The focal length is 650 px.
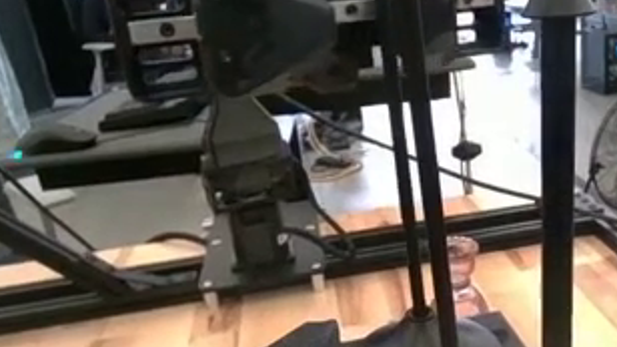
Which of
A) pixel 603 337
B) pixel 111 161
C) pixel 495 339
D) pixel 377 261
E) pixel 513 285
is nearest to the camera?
pixel 495 339

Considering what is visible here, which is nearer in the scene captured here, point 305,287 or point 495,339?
point 495,339

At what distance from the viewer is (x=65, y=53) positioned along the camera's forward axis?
582.5cm

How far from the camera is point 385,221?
0.804 m

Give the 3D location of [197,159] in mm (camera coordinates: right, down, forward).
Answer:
(-174, -20, 1117)

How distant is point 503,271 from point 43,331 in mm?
465

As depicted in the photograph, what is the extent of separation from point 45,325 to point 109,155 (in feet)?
1.504

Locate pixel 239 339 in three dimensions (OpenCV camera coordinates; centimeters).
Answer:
(-6.1, 15.4, 60.8)

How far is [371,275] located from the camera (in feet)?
2.253

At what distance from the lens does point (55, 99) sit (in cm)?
593.0

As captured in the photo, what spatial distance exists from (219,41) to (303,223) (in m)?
0.488

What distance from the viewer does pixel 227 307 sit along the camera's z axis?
67.2cm

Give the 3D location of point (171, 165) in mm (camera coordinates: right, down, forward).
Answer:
(-214, -10, 1116)

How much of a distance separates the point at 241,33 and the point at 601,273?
483mm

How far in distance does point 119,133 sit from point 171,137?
0.371 feet

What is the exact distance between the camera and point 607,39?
4.794 meters

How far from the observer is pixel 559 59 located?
10.1cm

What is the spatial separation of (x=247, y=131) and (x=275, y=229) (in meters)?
0.109

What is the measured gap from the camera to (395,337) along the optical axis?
0.895ft

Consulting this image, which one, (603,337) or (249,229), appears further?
(249,229)

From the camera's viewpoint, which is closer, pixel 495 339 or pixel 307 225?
pixel 495 339

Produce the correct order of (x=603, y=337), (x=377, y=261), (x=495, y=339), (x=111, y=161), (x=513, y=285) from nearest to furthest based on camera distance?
1. (x=495, y=339)
2. (x=603, y=337)
3. (x=513, y=285)
4. (x=377, y=261)
5. (x=111, y=161)

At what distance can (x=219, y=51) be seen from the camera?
0.919 feet
